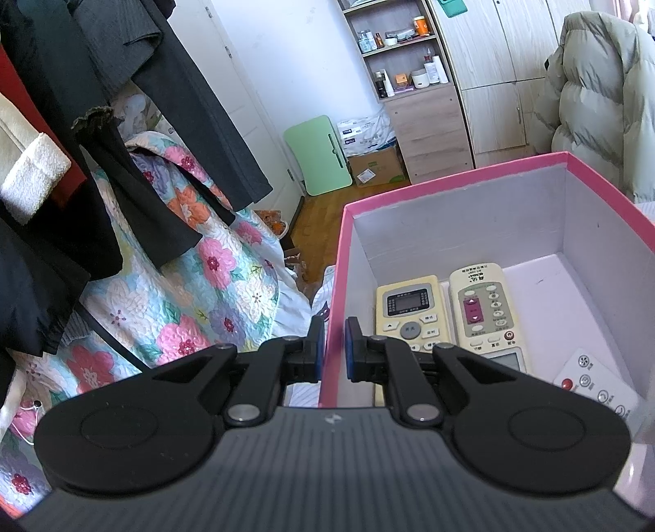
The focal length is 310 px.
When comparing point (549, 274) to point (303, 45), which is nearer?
point (549, 274)

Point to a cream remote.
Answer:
[410,313]

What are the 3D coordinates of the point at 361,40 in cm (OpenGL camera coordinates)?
(19.3, 127.6, -151.1)

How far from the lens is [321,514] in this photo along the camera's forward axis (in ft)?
0.112

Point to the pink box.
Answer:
(451, 181)

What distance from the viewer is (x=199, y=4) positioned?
1448mm

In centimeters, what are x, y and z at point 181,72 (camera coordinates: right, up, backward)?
(-39.6, 48.5, -65.0)

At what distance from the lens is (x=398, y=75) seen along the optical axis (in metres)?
1.639

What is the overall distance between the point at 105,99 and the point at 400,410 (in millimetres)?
849

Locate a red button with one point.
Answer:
(567, 384)

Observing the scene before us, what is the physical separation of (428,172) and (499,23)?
110.7 centimetres

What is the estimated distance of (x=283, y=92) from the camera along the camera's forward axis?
78.39 inches

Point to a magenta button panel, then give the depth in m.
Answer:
[472,309], 0.227 m

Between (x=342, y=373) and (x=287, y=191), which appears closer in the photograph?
(x=342, y=373)

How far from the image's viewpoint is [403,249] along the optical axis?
0.859 feet

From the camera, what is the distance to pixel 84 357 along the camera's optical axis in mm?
487

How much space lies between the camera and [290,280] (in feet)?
3.807

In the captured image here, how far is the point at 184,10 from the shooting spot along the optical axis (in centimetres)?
130.4

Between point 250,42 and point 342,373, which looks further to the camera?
point 250,42

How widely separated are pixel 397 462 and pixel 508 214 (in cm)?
24.2

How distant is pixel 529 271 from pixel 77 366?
30.99 inches
